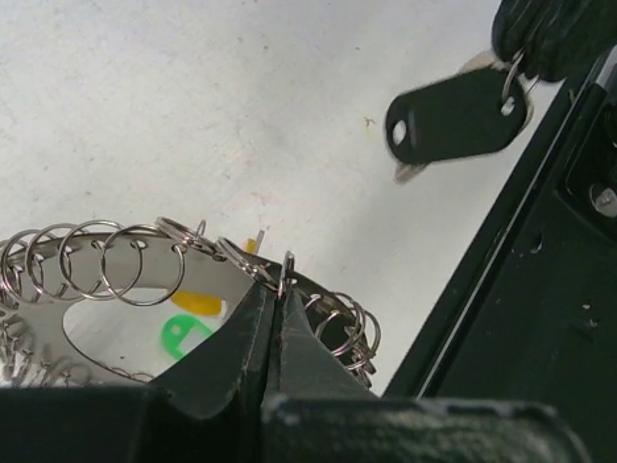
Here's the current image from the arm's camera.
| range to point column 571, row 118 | 45.0 centimetres |
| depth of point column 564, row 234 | 39.5 centimetres |
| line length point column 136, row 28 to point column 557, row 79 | 27.8 centimetres |
